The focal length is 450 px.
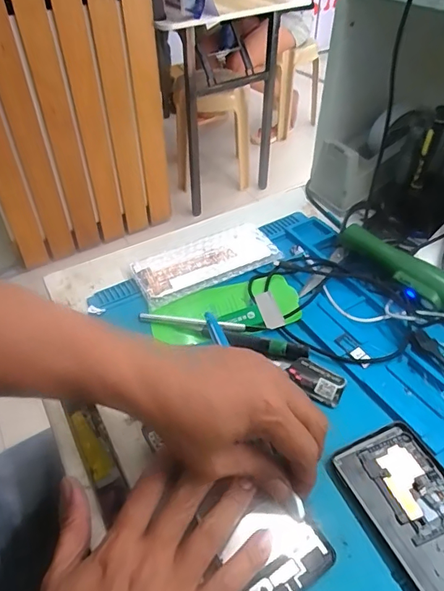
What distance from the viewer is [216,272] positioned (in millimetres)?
520

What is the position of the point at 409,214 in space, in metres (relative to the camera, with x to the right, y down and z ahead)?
(0.230, -0.101, 0.554)

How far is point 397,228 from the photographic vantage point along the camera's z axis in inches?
22.28

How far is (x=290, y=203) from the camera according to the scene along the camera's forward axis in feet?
2.058

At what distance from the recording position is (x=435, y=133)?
0.491m

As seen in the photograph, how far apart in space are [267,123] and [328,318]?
1709 mm

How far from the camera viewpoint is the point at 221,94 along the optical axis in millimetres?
1772

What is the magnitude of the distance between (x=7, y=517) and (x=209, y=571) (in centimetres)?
31.3

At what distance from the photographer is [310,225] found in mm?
588

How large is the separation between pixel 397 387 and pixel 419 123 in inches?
12.18

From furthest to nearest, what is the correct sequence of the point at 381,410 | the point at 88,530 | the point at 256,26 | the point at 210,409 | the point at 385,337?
the point at 256,26 > the point at 385,337 > the point at 381,410 > the point at 88,530 > the point at 210,409

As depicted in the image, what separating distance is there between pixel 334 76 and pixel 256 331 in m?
0.355

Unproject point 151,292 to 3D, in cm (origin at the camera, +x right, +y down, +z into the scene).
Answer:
(-7.8, -0.4, 49.5)

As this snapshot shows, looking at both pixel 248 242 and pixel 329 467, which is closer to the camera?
pixel 329 467

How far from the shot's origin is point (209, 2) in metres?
1.316

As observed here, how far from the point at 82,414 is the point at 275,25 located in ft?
4.736

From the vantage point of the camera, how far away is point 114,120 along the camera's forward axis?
1.539 meters

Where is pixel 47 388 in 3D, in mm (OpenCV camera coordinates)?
(-124, 65, 320)

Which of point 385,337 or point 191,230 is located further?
point 191,230

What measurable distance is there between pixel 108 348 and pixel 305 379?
19.5 centimetres

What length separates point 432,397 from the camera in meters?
0.409

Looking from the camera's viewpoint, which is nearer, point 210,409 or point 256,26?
point 210,409

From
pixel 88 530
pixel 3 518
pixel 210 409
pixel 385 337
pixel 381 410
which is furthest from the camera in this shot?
pixel 3 518
